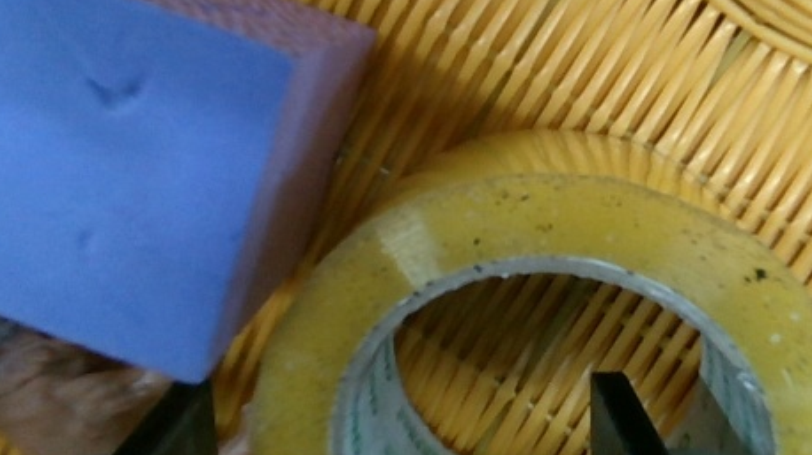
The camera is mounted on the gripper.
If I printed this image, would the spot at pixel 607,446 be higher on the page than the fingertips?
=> No.
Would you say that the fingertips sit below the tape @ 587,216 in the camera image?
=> Yes.
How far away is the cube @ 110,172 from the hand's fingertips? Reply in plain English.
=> Straight-line range from the fingertips to the cube @ 110,172: 8.8cm.
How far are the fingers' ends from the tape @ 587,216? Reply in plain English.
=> Distance from the fingertips to the tape @ 587,216: 7.7cm.
